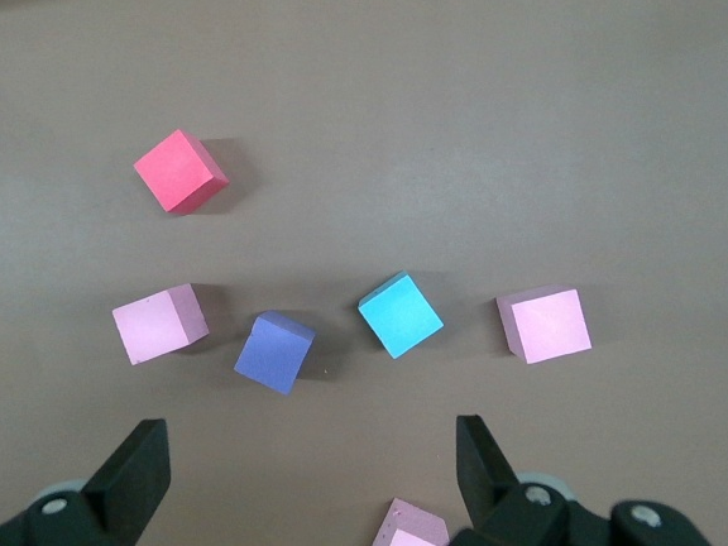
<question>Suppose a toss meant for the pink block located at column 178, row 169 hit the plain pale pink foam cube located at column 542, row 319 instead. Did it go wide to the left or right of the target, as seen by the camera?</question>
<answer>Right</answer>
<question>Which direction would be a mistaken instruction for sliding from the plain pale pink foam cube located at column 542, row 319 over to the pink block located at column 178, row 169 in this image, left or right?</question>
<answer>Right</answer>
